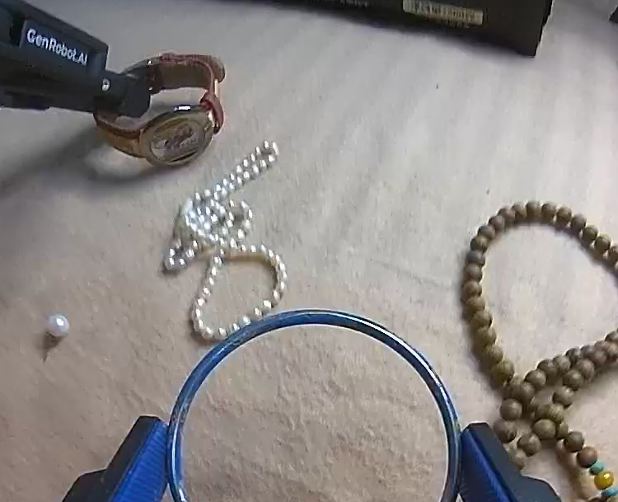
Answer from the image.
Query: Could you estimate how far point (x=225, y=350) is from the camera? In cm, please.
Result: 13 cm
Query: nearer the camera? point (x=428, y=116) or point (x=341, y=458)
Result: point (x=341, y=458)
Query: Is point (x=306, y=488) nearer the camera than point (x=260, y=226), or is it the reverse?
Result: point (x=306, y=488)
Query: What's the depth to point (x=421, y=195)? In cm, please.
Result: 20 cm
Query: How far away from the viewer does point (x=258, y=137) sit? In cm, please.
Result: 23 cm
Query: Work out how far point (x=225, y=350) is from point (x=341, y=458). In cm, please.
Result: 5 cm
